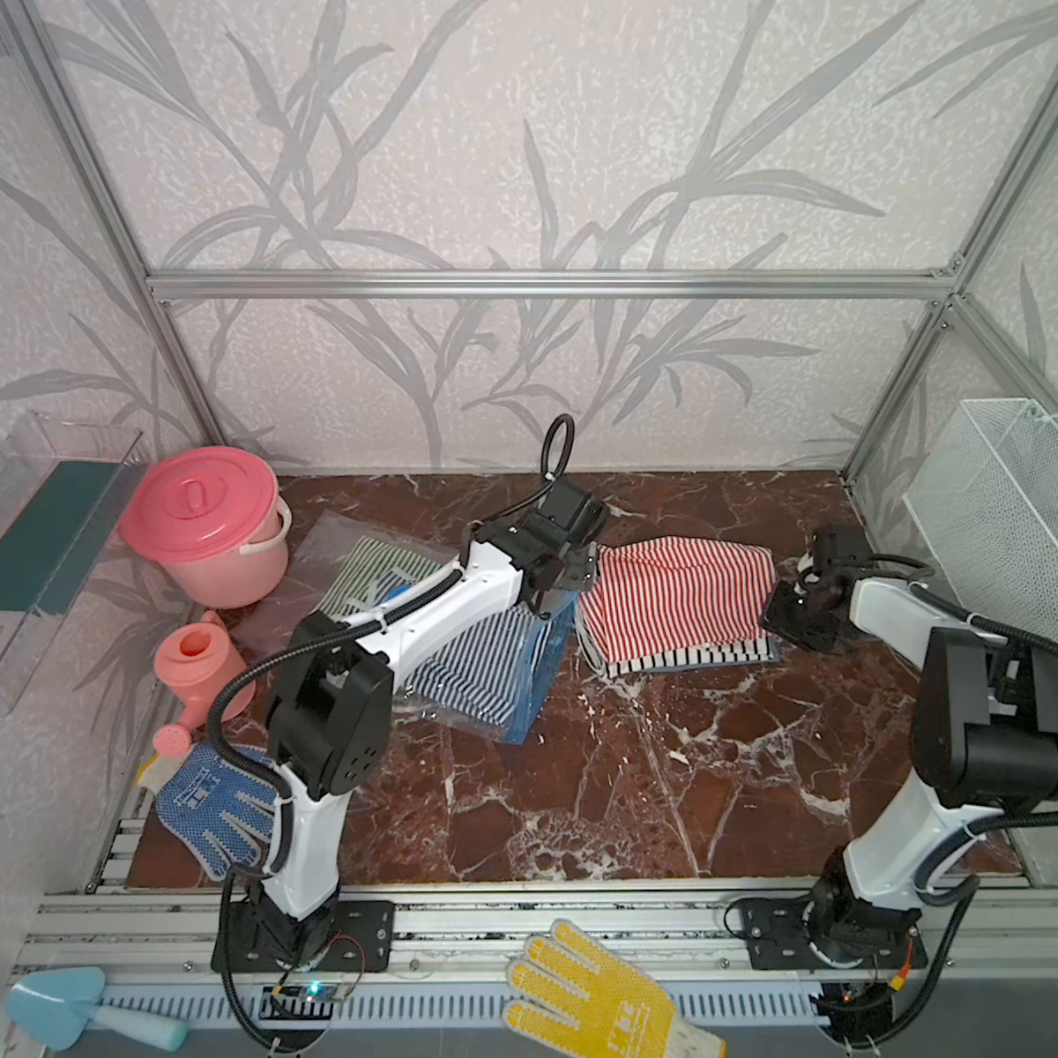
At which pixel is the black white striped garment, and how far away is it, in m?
(757, 651), 0.970 m
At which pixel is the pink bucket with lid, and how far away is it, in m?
(216, 524), 0.910 m
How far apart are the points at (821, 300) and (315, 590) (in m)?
0.93
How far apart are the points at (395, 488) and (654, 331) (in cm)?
53.8
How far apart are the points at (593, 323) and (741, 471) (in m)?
0.42
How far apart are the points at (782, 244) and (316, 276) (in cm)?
68.4
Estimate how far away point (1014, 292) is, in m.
0.88
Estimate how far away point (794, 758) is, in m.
0.88
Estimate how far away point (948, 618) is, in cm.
57.6
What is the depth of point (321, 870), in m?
0.62
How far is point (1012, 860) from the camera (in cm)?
81.4
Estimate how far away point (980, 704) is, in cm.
49.9
